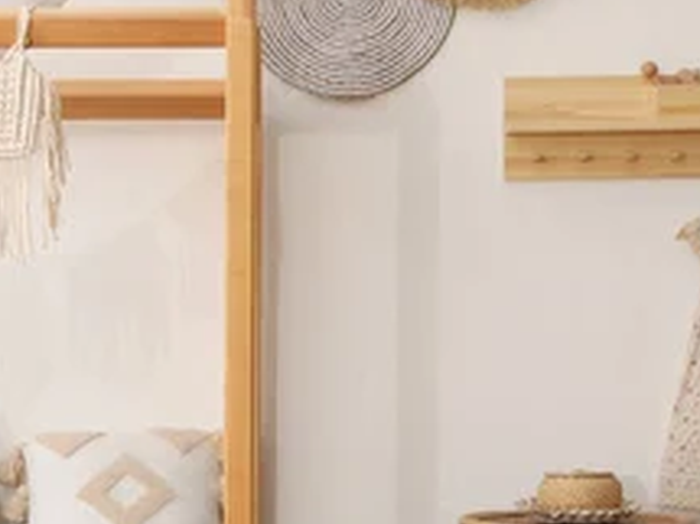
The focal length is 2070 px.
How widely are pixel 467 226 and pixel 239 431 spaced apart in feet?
4.75

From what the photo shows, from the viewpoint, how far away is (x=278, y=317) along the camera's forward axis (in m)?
4.34

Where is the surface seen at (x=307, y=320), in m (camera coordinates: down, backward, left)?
(0.12, -4.35, 0.09)

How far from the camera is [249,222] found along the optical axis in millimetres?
3068

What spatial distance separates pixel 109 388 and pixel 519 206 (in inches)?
37.0

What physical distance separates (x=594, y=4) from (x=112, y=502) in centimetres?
146

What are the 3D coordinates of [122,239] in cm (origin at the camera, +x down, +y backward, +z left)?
(-5, -436, 47)

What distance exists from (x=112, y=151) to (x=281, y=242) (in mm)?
398

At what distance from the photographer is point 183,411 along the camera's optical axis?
170 inches

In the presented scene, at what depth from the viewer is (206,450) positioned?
13.4 ft

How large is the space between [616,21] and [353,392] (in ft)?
3.16

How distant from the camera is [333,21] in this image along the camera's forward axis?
4.37 meters

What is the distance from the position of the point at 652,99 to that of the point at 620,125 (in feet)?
0.29

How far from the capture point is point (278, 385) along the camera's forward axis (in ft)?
14.2

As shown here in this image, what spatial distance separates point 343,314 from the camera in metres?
4.35

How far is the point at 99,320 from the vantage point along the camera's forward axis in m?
4.34

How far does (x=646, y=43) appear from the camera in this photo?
4.40 metres

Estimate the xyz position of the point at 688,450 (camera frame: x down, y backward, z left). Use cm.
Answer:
(39, -425, -70)
